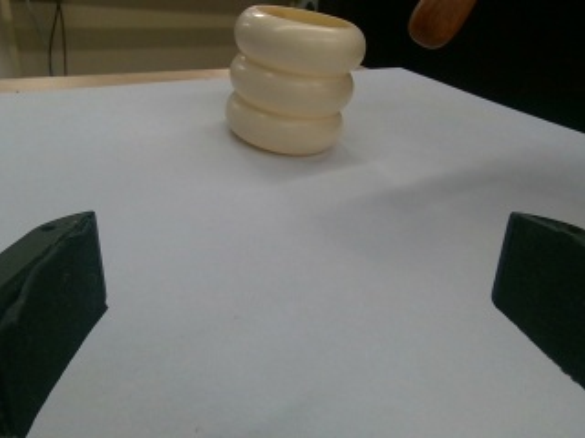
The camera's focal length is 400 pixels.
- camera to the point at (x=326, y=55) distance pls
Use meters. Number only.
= 0.286
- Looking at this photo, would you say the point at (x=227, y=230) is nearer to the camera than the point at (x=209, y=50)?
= yes
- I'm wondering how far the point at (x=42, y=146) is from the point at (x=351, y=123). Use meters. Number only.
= 0.293
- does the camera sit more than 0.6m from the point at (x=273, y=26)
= no
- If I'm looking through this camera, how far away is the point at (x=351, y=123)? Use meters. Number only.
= 0.427
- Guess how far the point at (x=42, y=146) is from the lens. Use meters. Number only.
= 0.264
